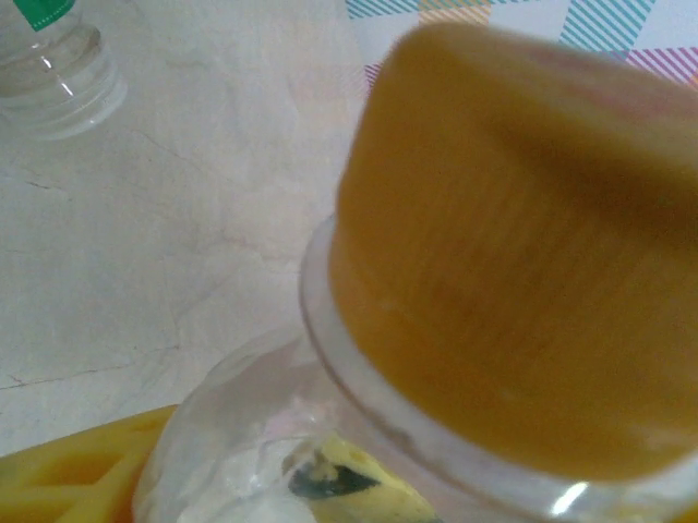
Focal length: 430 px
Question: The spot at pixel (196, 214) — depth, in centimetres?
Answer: Roughly 26.8 cm.

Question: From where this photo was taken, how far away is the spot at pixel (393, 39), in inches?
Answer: Its depth is about 22.8 in.

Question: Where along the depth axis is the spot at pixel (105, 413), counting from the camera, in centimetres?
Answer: That's 21.1 cm.

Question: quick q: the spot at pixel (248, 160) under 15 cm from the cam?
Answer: no

